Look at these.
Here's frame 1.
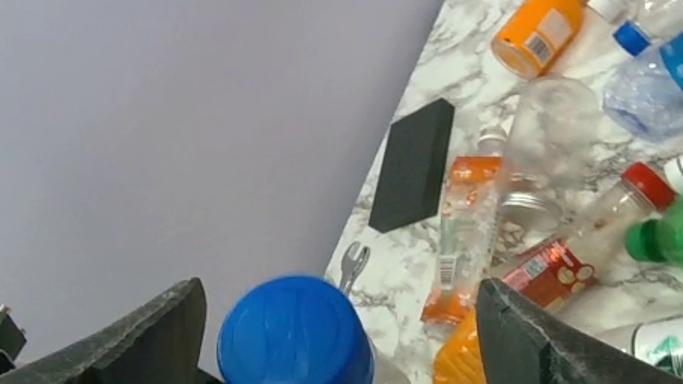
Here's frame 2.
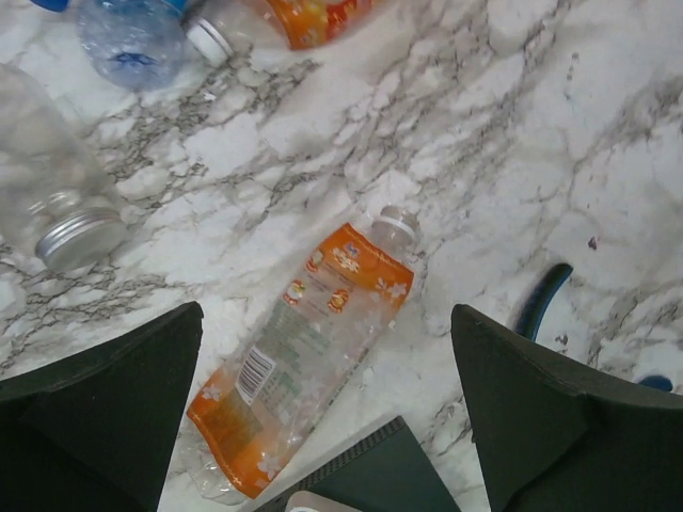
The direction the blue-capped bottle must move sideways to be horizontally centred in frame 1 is left.
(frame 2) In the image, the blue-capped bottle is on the left.
